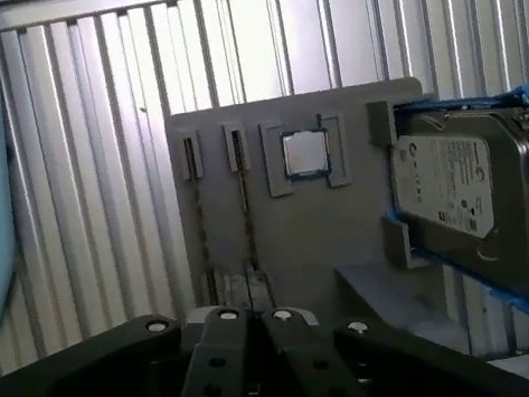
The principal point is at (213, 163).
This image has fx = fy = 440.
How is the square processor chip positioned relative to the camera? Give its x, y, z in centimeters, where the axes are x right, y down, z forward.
(7.2, -0.8, 34.1)

